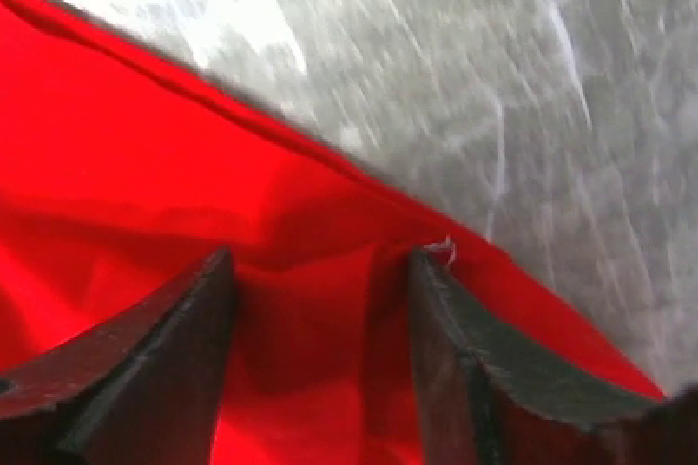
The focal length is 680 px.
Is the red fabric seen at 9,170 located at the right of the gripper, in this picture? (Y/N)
N
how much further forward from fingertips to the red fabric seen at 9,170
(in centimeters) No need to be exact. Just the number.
3
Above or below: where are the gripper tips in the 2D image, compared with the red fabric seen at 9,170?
below
